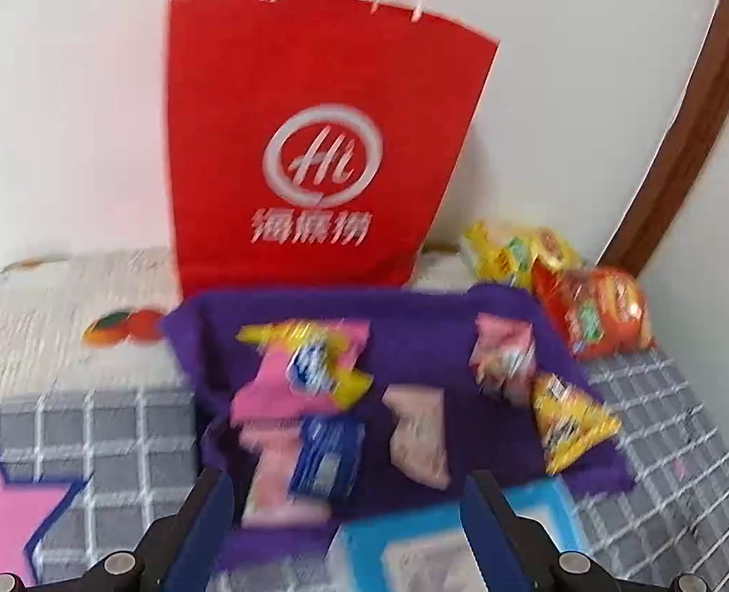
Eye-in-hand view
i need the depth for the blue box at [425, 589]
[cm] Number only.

18.4

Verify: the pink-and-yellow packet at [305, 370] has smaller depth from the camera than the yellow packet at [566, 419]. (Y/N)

Y

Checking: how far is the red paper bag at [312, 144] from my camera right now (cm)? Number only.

29.6

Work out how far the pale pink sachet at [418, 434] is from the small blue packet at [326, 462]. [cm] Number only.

7.3

